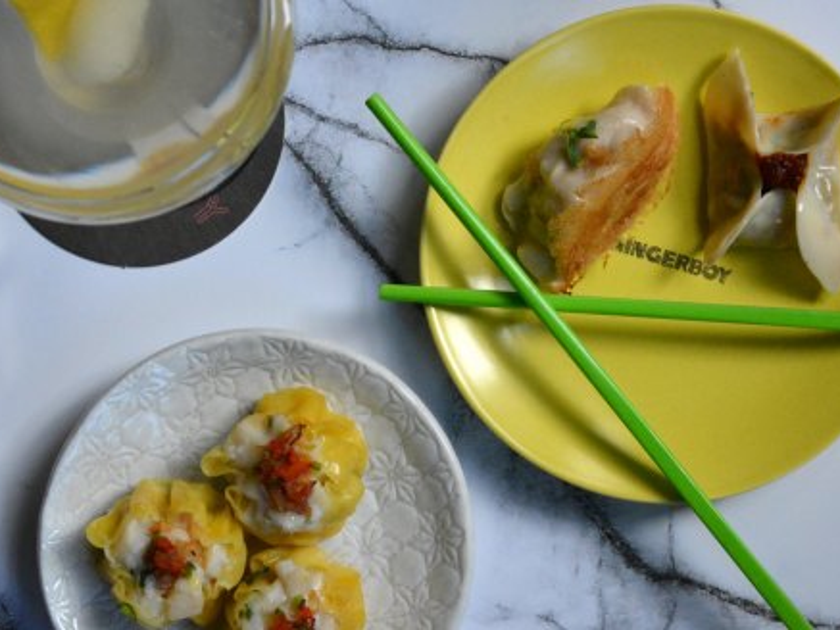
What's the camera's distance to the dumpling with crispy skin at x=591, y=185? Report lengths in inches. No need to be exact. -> 24 in
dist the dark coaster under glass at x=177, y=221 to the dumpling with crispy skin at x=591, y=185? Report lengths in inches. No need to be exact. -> 6 in
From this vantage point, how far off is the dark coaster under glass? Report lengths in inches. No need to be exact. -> 25 in
